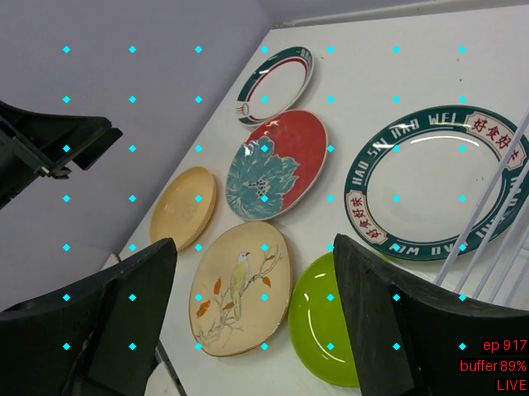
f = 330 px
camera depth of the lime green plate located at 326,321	38 centimetres
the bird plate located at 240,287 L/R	left
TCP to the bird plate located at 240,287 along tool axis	14 centimetres
